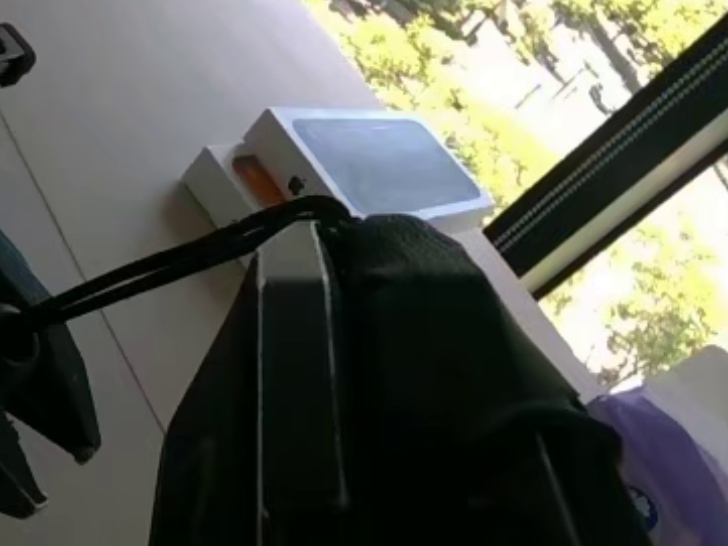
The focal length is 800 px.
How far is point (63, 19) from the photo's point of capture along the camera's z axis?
0.453 metres

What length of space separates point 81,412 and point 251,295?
0.108 metres

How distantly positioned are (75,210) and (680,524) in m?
0.339

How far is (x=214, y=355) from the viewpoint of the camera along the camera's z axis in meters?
0.070

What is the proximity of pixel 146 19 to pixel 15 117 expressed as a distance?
182mm

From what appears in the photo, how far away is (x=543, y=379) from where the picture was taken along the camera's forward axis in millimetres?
67

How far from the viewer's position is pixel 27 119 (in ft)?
1.232

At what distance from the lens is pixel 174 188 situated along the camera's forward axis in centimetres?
42.7

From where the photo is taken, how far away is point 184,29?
1.805 ft

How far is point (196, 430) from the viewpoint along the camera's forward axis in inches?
2.56

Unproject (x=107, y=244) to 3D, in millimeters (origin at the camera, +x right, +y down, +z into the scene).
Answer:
(-119, -13, 361)

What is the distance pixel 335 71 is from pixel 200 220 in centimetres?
30.5

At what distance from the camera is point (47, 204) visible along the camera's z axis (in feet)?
1.145

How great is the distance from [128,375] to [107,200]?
10.3 centimetres

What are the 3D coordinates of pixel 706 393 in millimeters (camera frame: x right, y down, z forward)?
(188, 66, 474)

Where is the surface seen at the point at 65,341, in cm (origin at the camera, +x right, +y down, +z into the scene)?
(-6.1, 1.4, 16.1)

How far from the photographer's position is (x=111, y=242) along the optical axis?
36.5cm

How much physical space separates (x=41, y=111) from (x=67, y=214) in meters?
0.070
